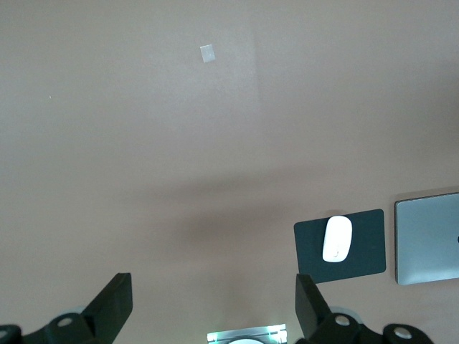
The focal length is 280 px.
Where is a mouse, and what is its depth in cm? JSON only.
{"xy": [338, 232], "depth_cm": 62.1}
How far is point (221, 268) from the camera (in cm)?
64.9
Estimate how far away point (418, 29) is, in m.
0.55
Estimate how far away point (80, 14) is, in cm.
52.3
